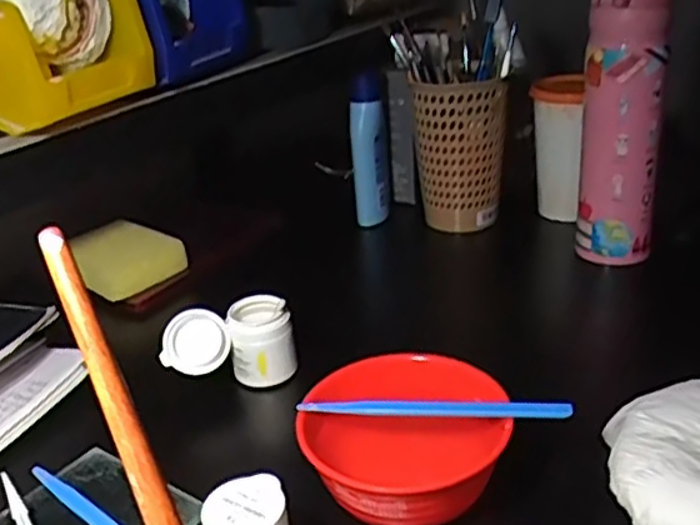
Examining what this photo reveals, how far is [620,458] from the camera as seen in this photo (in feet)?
1.244

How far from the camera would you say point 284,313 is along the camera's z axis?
0.504 meters

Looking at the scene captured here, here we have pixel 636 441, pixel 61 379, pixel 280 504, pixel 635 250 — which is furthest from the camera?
pixel 635 250

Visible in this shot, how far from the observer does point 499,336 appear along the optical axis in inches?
29.69

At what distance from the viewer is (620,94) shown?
22.09 inches

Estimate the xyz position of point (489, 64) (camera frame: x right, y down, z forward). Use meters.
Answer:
(0.130, -0.185, 0.700)

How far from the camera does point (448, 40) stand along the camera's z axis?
0.771 m

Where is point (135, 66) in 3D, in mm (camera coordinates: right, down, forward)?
(-144, -131, 502)

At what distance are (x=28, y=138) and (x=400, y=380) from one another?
0.910 ft

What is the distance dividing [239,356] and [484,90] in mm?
317

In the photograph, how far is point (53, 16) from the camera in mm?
450

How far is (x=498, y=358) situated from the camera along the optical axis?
769 mm

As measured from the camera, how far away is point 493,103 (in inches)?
25.74

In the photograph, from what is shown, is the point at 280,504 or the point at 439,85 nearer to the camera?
the point at 280,504

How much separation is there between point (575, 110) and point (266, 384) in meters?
0.342

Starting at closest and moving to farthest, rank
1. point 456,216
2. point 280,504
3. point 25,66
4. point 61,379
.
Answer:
point 280,504 → point 25,66 → point 61,379 → point 456,216

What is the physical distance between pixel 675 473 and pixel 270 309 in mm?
273

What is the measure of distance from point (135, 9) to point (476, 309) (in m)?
0.425

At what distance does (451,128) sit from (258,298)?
0.251m

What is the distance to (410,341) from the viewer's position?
0.805 m

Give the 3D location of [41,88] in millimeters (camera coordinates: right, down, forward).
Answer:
(-185, -105, 450)

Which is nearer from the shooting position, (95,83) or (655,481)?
(655,481)

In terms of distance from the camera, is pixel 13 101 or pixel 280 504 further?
pixel 13 101
